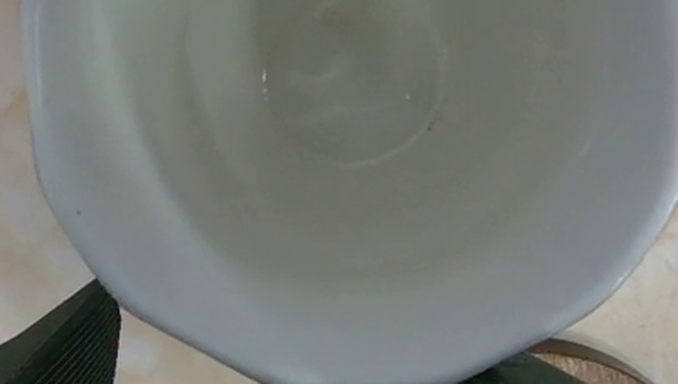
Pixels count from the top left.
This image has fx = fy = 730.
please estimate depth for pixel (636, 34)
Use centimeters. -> roughly 8.5 cm
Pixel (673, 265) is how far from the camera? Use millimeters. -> roughly 213 mm
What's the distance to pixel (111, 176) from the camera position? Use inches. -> roughly 3.4 in
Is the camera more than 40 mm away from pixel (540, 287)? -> yes
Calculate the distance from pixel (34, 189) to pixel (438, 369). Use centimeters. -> roughly 16.5 cm
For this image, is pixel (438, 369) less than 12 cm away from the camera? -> yes
